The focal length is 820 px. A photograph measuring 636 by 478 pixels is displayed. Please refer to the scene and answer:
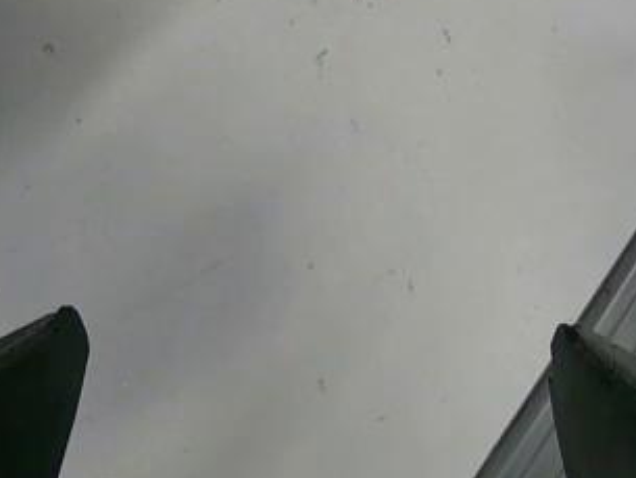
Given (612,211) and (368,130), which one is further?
(612,211)

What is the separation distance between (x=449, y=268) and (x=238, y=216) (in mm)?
117

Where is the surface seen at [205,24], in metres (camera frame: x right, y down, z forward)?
(-0.038, -0.072, 0.276)

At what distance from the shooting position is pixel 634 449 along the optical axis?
104mm

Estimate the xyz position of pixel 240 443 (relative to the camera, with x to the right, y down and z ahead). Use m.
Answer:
(-0.029, 0.077, 0.310)

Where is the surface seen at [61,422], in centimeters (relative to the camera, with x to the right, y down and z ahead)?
(-4.4, 3.1, 14.1)

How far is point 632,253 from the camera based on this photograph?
1.528ft

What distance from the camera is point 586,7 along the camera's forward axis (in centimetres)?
40.5

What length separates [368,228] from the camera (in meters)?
0.334

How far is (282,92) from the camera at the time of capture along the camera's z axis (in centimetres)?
29.9

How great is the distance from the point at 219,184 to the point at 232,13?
0.059m

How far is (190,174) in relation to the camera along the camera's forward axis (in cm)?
28.1

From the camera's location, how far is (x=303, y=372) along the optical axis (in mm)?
324

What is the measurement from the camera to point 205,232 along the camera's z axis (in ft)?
0.943

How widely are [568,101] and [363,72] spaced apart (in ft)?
0.450

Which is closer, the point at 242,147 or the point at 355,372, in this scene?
the point at 242,147

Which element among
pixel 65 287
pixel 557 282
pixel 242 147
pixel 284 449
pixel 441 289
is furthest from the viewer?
pixel 557 282

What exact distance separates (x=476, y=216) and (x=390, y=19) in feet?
0.332

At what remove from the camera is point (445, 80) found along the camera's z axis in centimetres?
35.0

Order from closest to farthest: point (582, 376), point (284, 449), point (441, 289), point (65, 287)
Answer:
point (582, 376) → point (65, 287) → point (284, 449) → point (441, 289)

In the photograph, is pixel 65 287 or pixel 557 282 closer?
pixel 65 287

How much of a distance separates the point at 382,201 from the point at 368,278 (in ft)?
0.106

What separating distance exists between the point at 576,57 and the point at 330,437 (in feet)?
0.732
